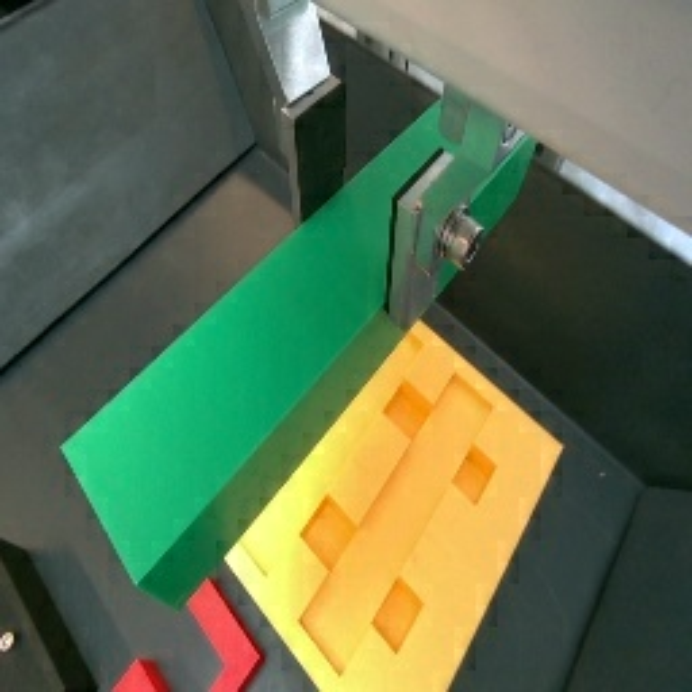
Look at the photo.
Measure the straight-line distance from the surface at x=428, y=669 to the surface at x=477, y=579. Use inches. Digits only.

2.3

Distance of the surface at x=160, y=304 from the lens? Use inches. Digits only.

18.7

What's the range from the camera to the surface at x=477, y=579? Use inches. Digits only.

12.1

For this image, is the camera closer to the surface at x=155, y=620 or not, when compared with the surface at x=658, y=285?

Nope

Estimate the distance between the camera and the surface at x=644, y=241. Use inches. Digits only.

11.1

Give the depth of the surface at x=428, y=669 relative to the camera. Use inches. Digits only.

11.3

